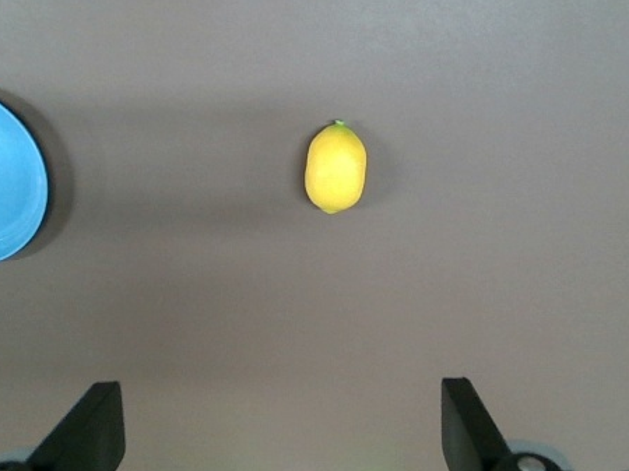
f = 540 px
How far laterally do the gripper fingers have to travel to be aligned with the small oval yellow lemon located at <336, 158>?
Right 3.0 cm
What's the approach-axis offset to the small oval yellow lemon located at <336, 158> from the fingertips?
36.2 cm
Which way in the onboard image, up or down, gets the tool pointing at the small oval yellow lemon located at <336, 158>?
Up
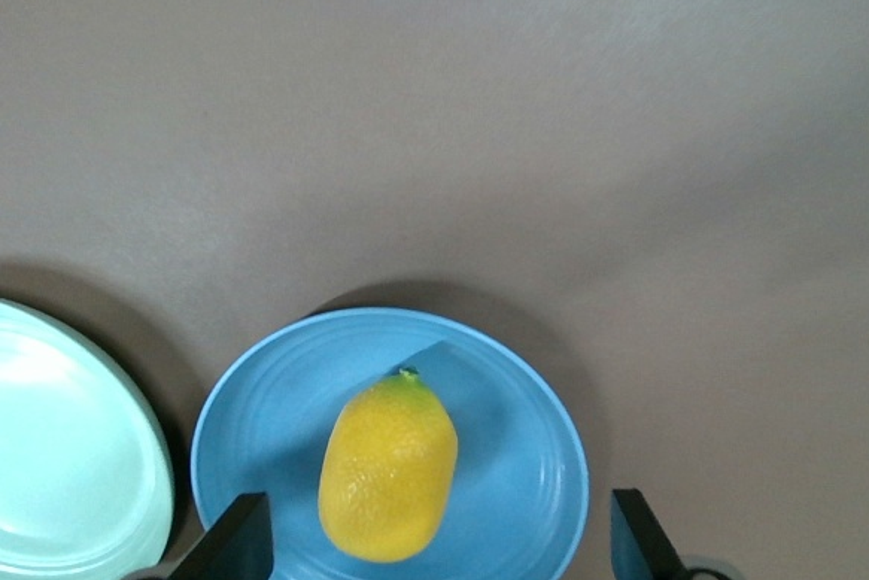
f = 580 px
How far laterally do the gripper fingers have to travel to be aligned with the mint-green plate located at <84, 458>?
Left 20.2 cm
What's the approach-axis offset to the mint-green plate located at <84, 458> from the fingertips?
14.2 cm
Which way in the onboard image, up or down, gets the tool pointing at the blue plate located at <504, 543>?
Down
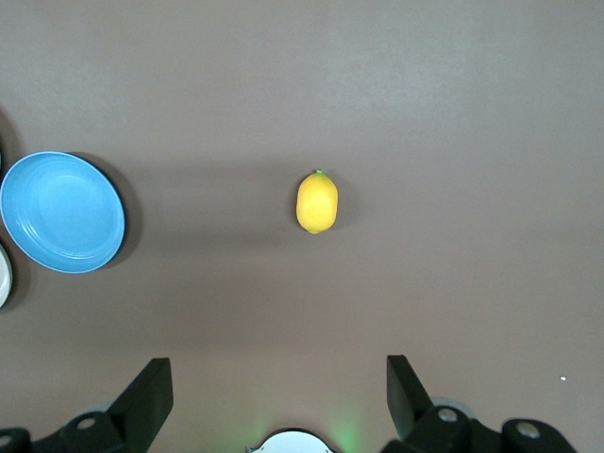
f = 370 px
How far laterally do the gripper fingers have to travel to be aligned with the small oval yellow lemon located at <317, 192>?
Right 3.3 cm
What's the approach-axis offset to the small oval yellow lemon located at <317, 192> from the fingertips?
35.8 cm
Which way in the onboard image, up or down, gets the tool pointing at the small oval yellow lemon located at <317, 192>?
Up
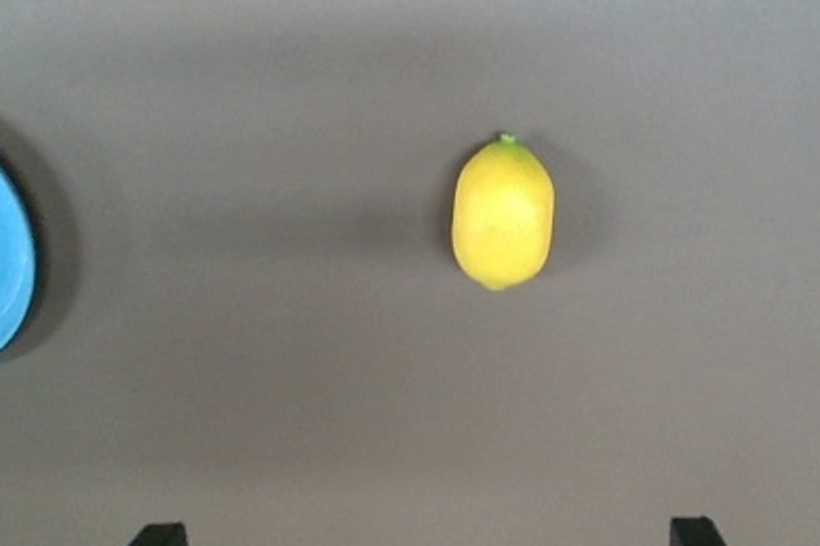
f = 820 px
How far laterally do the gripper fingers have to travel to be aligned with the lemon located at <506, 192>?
Right 2.6 cm
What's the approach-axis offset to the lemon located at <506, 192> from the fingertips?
30.5 cm
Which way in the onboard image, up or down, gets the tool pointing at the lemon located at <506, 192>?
Up
